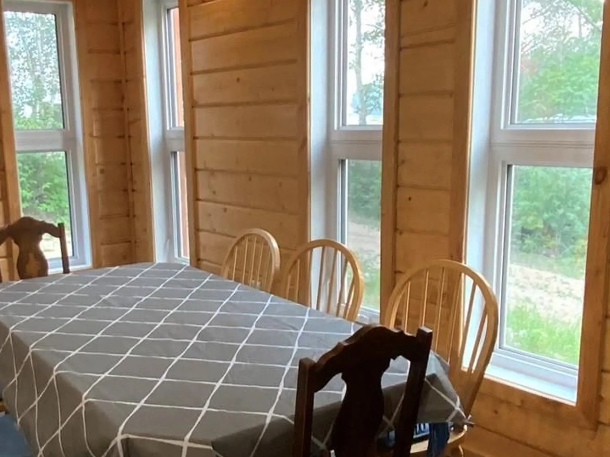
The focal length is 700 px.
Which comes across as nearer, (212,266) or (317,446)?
(317,446)

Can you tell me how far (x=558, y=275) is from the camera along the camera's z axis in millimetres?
2385

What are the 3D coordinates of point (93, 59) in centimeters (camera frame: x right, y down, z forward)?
(-131, -104, 422)

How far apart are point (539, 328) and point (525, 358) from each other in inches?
4.9

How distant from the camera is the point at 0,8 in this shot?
3.83 metres

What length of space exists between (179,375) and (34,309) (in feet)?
2.57

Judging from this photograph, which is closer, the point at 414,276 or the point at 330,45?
the point at 414,276

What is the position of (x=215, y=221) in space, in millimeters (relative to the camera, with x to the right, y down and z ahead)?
(-493, -37, 3733)

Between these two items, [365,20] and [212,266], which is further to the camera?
[212,266]

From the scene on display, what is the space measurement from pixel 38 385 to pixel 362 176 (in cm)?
176

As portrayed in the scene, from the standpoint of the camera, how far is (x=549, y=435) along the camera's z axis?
2.32 meters

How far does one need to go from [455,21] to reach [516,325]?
3.55 feet

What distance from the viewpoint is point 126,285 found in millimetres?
2402

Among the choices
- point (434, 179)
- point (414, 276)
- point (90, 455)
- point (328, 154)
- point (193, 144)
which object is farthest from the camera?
point (193, 144)

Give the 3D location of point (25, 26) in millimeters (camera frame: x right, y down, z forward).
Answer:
(-1677, -1205, 4059)

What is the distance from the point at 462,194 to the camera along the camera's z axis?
246 cm

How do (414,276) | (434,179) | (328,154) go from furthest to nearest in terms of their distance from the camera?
(328,154) → (434,179) → (414,276)

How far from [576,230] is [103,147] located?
2.98 m

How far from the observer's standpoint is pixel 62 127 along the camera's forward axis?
4.24m

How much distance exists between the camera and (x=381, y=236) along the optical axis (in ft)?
9.09

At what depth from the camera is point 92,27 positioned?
4192 millimetres

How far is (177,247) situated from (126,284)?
6.49ft

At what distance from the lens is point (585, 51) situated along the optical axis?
2.26m
